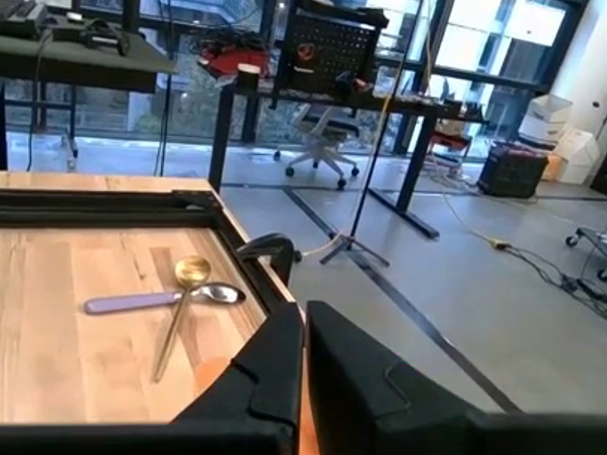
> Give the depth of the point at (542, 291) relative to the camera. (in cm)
The point at (542, 291) has a depth from the camera of 282.5 centimeters.
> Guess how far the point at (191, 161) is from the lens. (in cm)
Looking through the camera, the point at (191, 161) is about 334.4 centimeters away.
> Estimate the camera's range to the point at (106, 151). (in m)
The z-distance from the camera to the point at (106, 151) is 3.193 meters.
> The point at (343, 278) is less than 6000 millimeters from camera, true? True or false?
true
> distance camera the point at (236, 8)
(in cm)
The z-distance from the camera to the point at (236, 8) is 339.0 centimeters.
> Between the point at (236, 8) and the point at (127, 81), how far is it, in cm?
The 3D distance between the point at (127, 81) and the point at (236, 8) comes to 277.9 centimeters.
